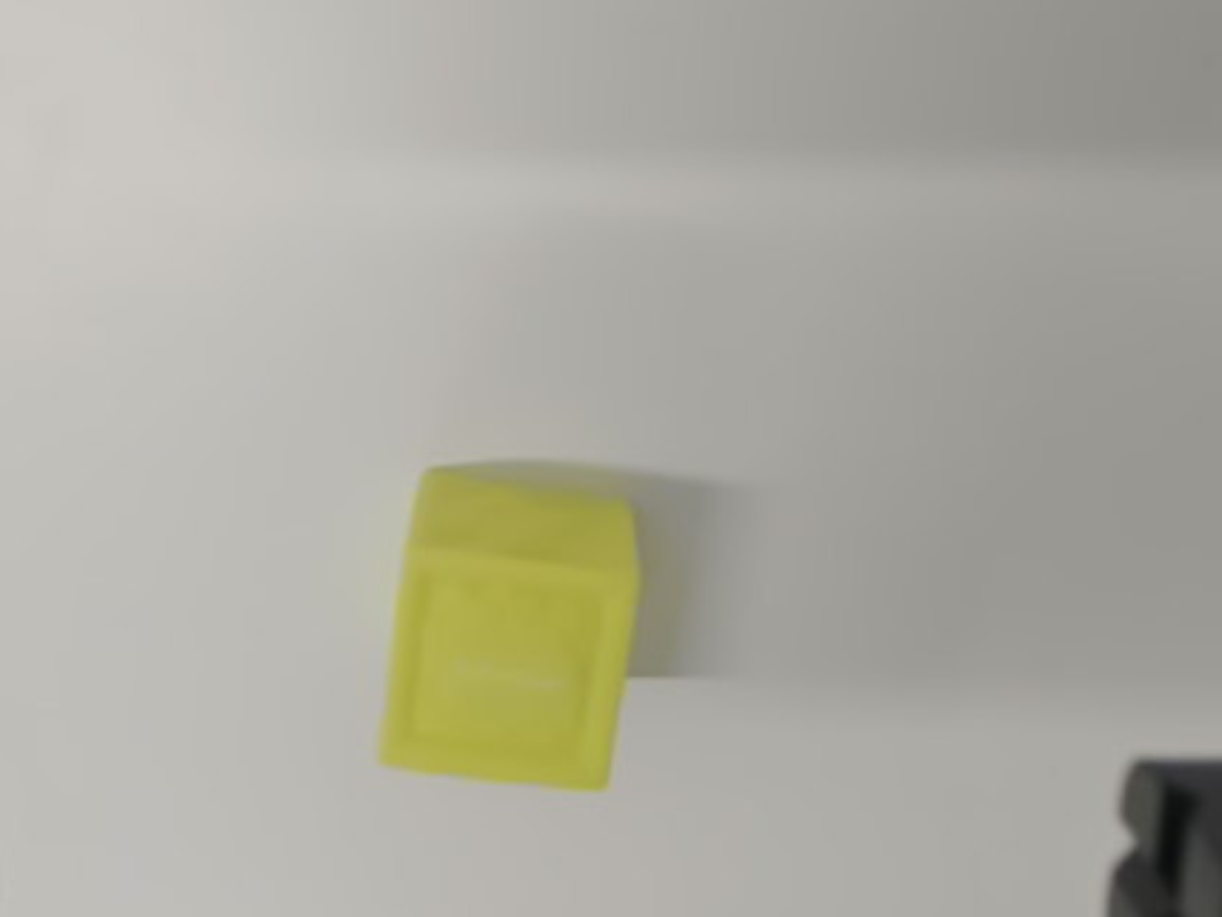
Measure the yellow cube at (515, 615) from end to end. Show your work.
Real span ≈ 7.2 cm
Edges: (493, 778), (534, 486)
Span in the image = √((534 - 493)² + (778 - 486)²) = 295 px
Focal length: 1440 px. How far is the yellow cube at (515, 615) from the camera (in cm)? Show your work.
Distance = focal length · real span / span in the image = 1440 · 7.2 / 295 = 35.1 cm
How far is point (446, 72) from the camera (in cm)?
34.2
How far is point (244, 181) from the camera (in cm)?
34.9
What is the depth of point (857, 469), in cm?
36.8
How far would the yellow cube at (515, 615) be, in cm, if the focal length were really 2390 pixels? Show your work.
Distance = focal length · real span / span in the image = 2390 · 7.2 / 295 = 58.3 cm
